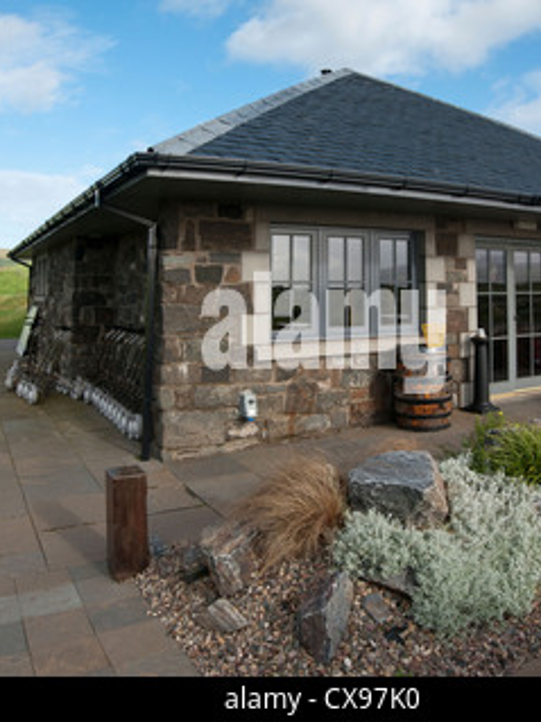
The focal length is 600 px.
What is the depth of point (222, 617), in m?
2.94
